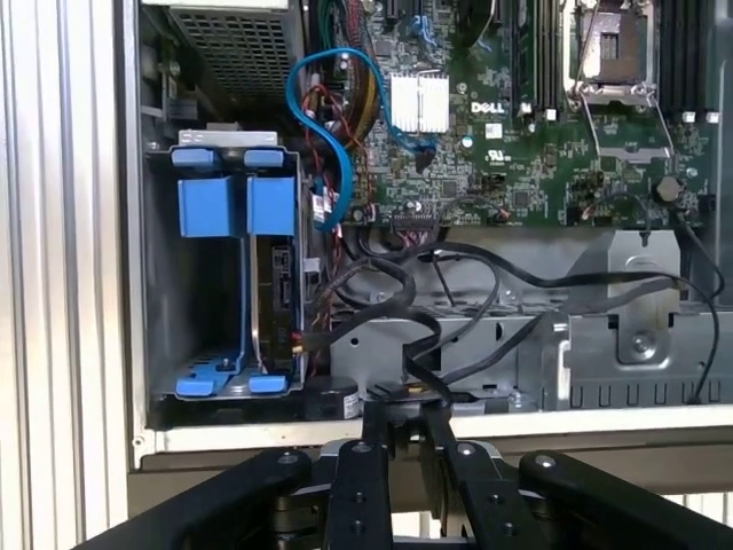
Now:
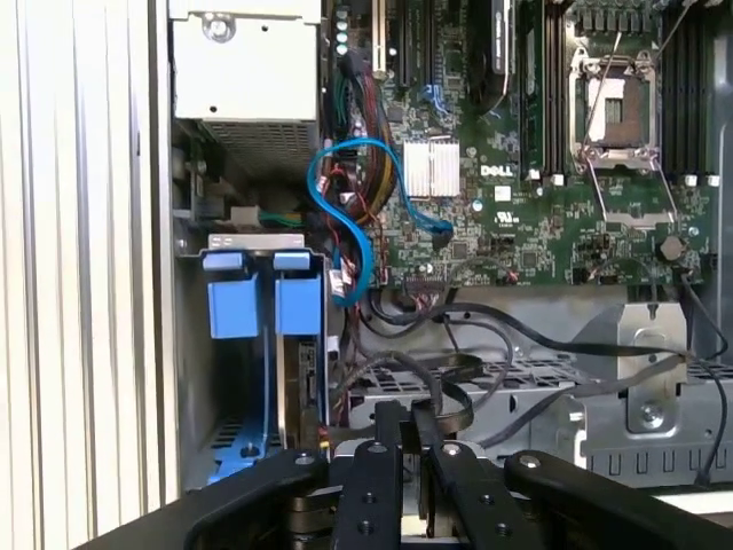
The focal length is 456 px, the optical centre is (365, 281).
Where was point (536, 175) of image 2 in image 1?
[528, 109]
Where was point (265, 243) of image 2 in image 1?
[237, 141]
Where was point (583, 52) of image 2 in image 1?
out of view
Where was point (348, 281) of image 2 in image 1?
[330, 209]
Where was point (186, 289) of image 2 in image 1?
[158, 196]
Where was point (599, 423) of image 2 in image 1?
[588, 353]
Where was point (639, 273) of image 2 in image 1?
[635, 214]
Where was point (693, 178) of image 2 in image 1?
[691, 114]
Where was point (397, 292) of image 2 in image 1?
[386, 232]
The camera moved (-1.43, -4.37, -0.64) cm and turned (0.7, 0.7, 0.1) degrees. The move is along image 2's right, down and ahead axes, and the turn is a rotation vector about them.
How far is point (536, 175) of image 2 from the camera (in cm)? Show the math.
Match in image 1: (528, 109)
Lens distortion: small
Without the rotation = (528, 109) rotated by (-0.7, -0.7, -0.1) degrees = (521, 116)
Shift in y = 116 - 175 = -59 px
Pixels from centre = 116 - 281 = -165 px
Depth = (focal length × move down - pixels from centre × move ahead) / shift = (456 × (-4.37) - (-165) × (-0.64)) / (-59) = (-1992.72 - 105.6) / (-59) = -2098.32 / (-59) = 35.6 cm
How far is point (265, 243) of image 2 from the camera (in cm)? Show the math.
Match in image 1: (237, 141)
Lens distortion: small
Without the rotation = (237, 141) rotated by (-0.7, -0.7, -0.1) degrees = (231, 147)
Shift in y = 147 - 243 = -96 px
Pixels from centre = 147 - 281 = -134 px
Depth = (focal length × move down - pixels from centre × move ahead) / shift = (456 × (-4.37) - (-134) × (-0.64)) / (-96) = (-1992.72 - 85.76) / (-96) = -2078.48 / (-96) = 21.7 cm
